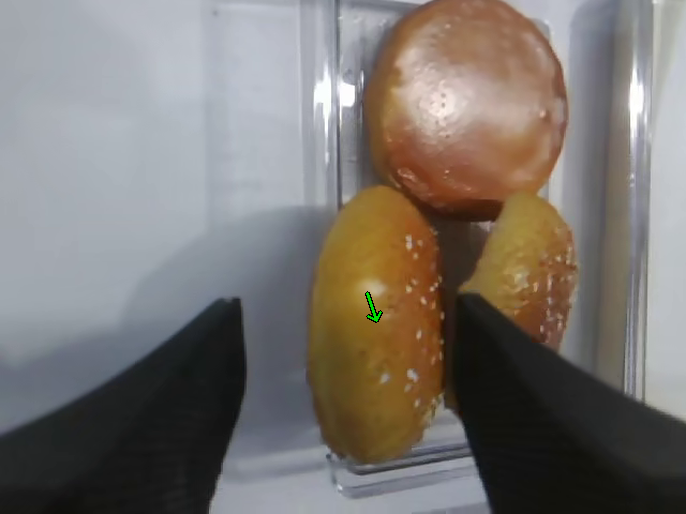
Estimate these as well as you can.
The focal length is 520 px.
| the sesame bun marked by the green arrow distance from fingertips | 23 mm |
